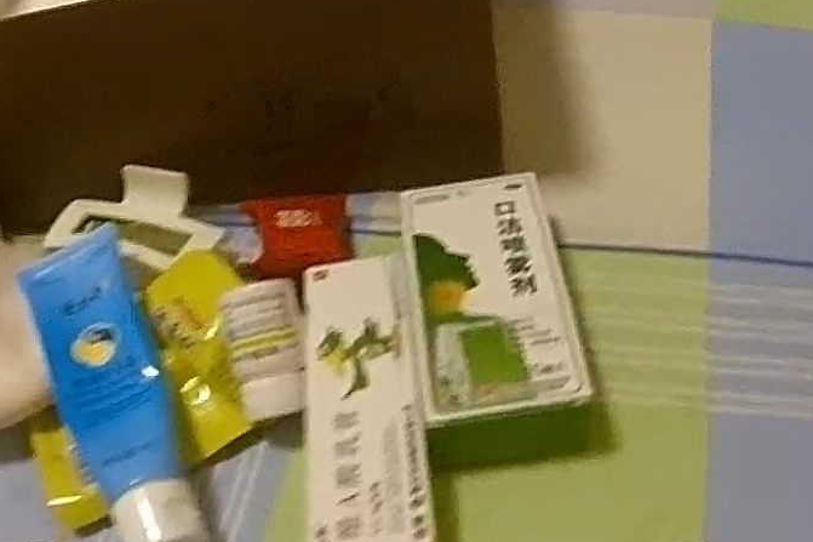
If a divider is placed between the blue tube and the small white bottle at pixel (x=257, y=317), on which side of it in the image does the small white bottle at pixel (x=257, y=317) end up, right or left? Right.
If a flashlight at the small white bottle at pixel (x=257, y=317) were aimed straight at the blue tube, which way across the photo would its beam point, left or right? Left.
